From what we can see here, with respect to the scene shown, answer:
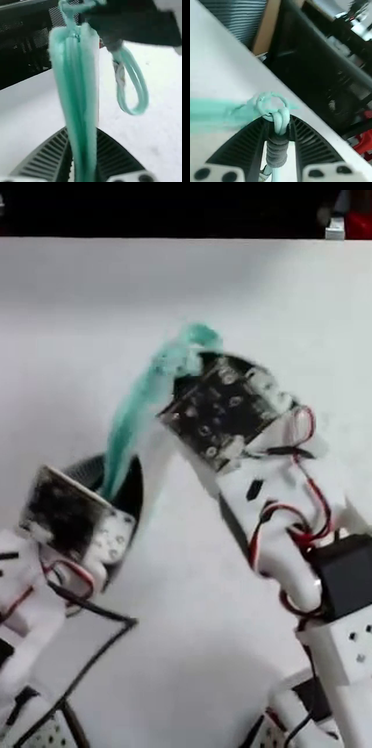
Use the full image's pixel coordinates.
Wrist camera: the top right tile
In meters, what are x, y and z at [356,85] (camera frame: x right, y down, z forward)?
(0.193, -0.013, 0.430)

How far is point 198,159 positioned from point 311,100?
0.37 meters

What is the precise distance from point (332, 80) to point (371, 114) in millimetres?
151

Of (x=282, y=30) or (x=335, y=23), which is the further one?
(x=335, y=23)

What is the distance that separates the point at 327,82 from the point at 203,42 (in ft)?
1.15

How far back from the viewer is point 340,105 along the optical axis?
0.52 m

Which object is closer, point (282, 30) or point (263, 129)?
point (263, 129)

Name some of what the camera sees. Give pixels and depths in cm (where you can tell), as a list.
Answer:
- teal strap [280,118]: 12.8 cm
- small ring [271,103]

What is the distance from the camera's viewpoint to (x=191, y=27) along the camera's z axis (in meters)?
0.47

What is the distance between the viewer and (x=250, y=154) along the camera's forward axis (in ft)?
0.29

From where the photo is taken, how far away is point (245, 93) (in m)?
0.41

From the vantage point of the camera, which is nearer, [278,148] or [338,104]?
[278,148]

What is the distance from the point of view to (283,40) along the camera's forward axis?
0.50 m

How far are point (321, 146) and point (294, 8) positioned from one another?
377mm

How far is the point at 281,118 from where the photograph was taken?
128mm

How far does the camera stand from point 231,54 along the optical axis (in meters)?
0.48

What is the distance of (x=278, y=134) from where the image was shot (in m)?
0.13

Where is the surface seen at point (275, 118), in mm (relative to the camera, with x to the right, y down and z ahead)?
(-4, 21, 126)
